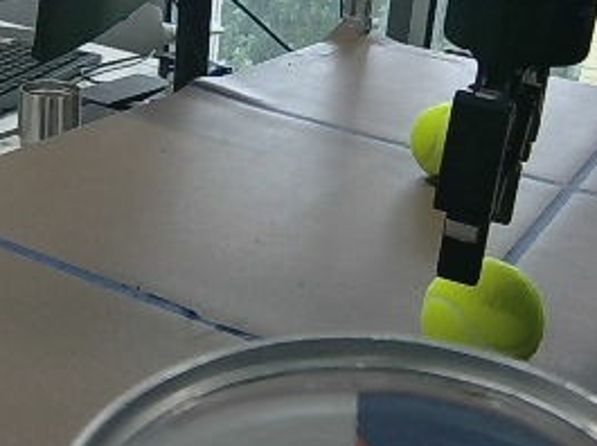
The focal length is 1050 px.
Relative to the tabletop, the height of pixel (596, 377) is 0.0 cm.
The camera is 30.2 cm above the tabletop.
